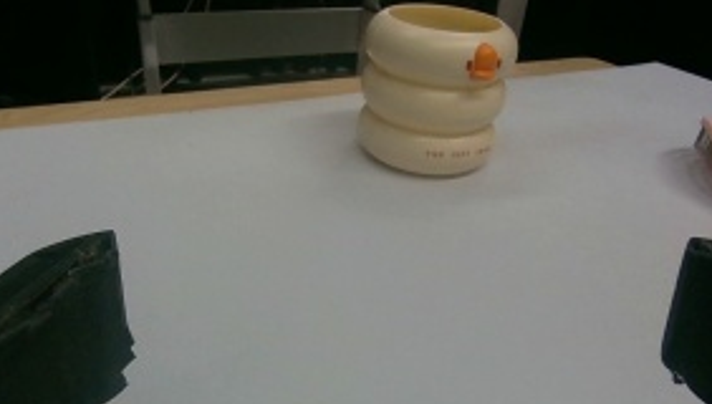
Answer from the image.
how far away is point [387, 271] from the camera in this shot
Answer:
293 millimeters.
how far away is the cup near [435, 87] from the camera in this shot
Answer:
357 millimeters.
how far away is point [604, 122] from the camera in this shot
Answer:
522 millimeters.
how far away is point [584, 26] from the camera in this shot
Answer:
1544 millimeters.
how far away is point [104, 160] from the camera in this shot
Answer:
372 millimeters.
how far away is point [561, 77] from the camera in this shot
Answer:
634 millimeters.
